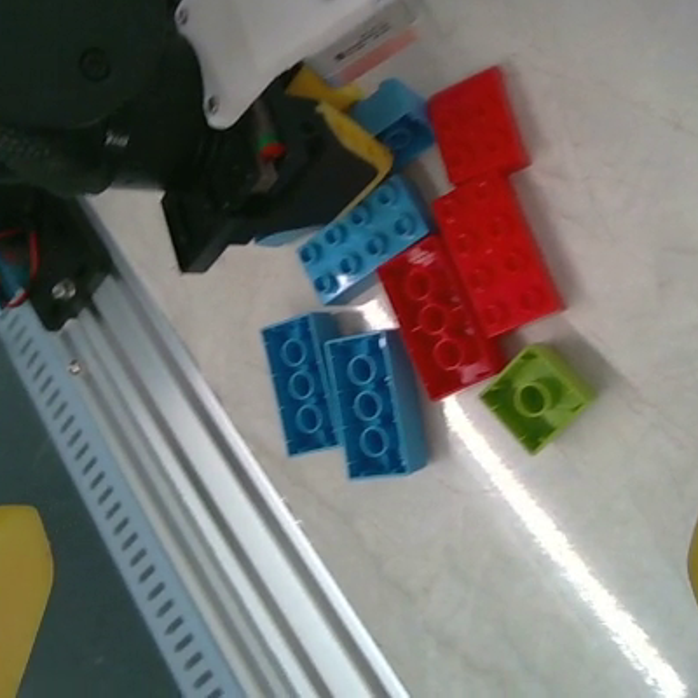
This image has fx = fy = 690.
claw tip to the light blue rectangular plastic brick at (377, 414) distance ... 21 centimeters.
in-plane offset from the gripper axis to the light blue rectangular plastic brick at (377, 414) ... 1 centimeter to the right, then 11 centimeters down.
